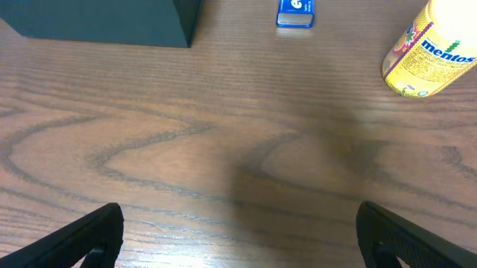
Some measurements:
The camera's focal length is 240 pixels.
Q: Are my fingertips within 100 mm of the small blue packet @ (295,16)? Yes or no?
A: no
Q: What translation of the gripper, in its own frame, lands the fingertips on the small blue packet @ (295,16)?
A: right: 60 mm / up: 78 mm / forward: 207 mm
